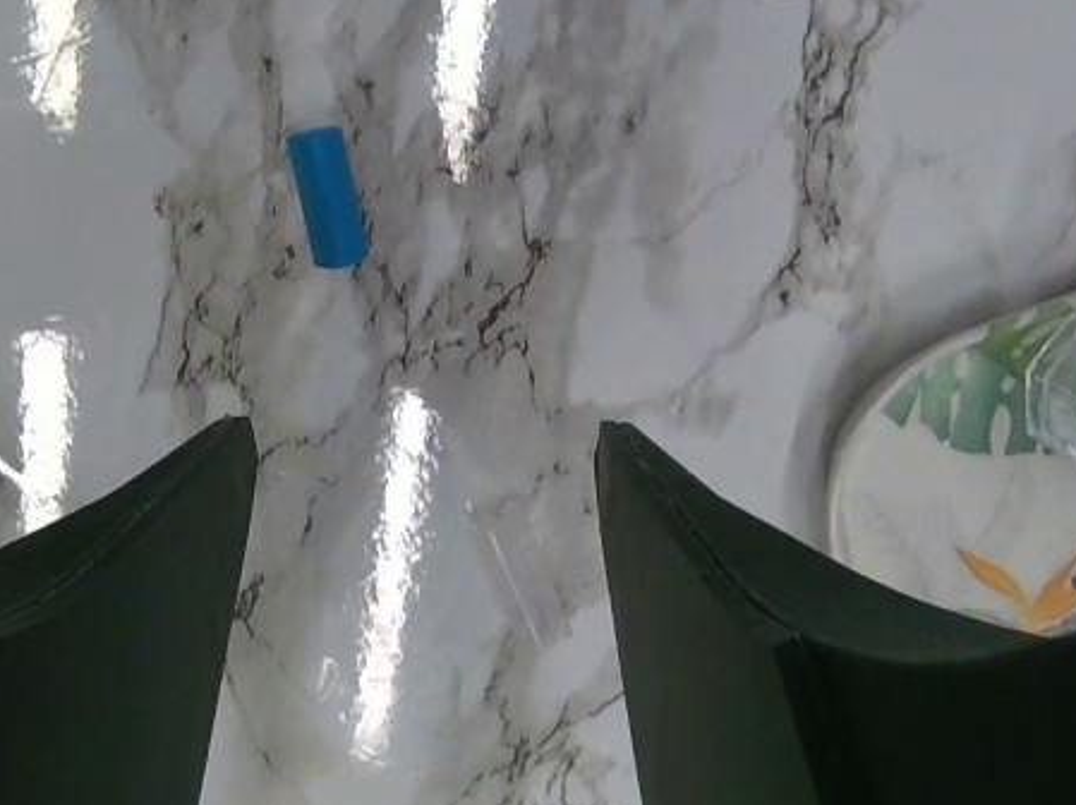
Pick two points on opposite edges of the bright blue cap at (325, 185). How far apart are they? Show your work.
True size ~ 3.1 cm
Endpoints: (313, 130), (345, 268)
Size in the image = sqrt((345 - 313)**2 + (268 - 130)**2) = 142 px
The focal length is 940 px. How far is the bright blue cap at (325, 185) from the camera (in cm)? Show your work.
Distance from the camera = focal length * true size / size in the image = 940 * 3.1 / 142 = 20.5 cm
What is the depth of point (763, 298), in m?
0.237
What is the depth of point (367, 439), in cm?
23.3
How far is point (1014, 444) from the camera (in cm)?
25.4
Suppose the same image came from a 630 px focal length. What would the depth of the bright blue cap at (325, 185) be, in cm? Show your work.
Distance from the camera = focal length * true size / size in the image = 630 * 3.1 / 142 = 13.8 cm
